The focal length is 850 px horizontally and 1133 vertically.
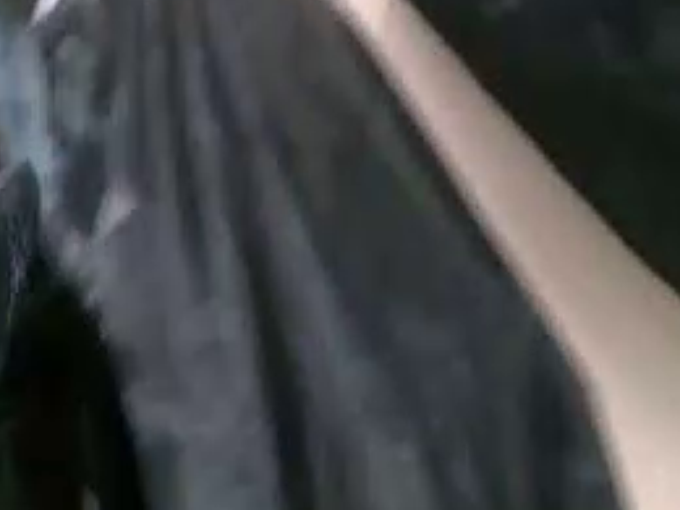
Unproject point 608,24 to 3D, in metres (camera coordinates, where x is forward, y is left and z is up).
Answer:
(0.415, -0.131, 0.085)

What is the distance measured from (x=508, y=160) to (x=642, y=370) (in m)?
0.113

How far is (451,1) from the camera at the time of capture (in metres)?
0.471

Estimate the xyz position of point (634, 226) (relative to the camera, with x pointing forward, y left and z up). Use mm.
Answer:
(416, -141, 11)

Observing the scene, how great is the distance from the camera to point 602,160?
42.2 cm

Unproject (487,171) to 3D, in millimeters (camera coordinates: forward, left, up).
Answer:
(504, -86, 38)

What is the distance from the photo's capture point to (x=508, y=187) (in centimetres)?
49.9

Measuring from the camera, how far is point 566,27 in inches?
16.86

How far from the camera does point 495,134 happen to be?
49.8 centimetres

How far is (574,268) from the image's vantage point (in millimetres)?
485

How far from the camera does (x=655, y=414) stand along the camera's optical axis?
47.3 centimetres

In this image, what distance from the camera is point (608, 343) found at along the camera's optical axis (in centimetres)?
48.2

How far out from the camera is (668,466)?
18.67 inches
